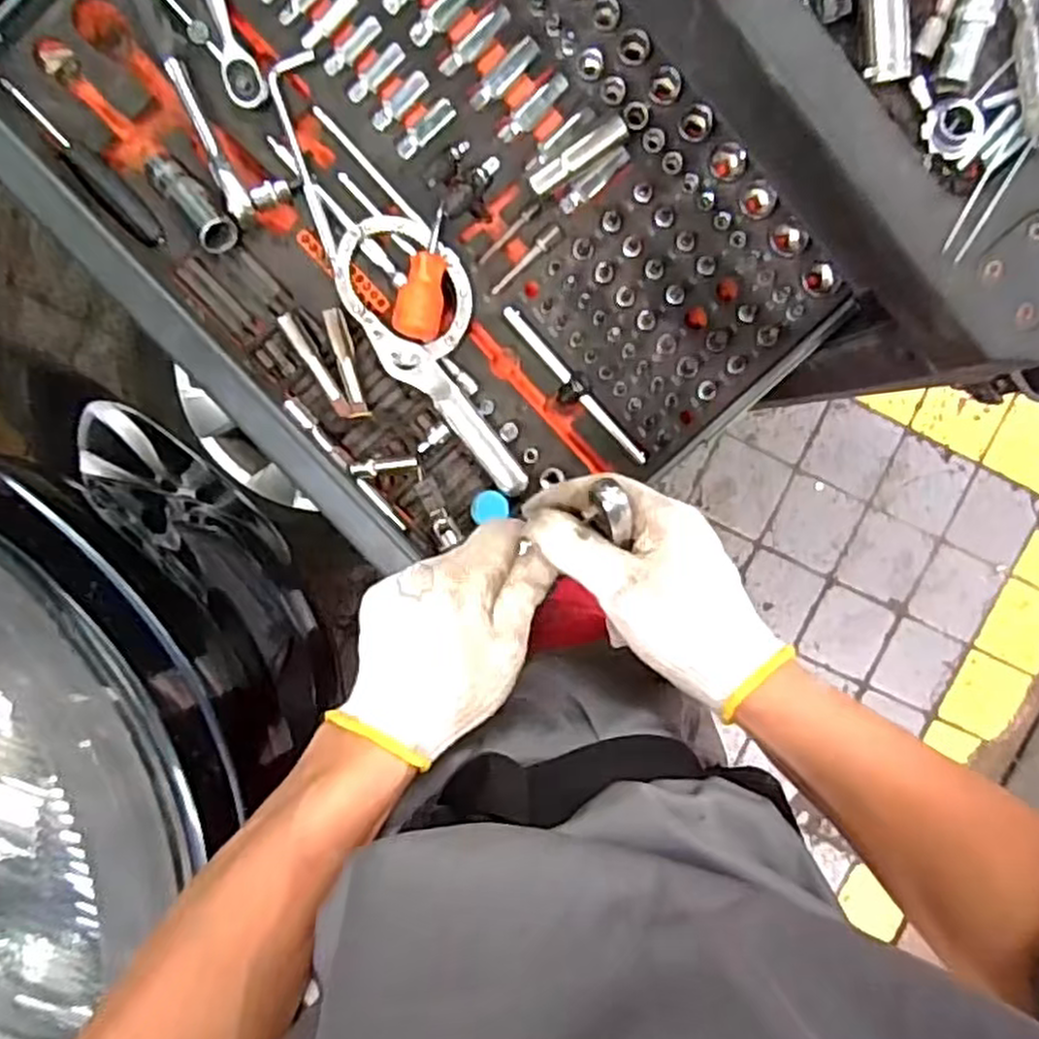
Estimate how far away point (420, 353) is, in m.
0.571
